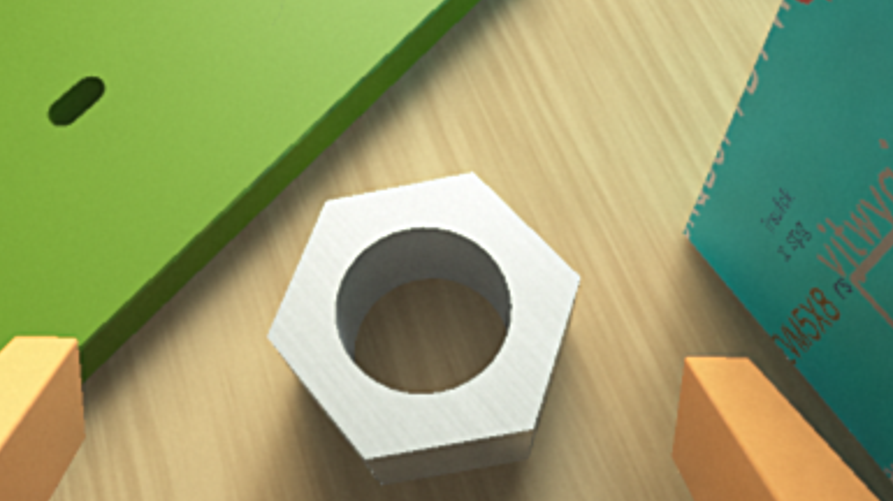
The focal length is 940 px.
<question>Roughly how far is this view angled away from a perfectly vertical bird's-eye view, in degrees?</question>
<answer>23</answer>
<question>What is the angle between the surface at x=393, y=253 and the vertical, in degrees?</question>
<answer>0</answer>
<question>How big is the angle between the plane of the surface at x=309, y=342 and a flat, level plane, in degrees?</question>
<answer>0</answer>
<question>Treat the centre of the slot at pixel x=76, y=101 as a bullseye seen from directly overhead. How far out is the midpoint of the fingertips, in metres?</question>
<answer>0.08</answer>
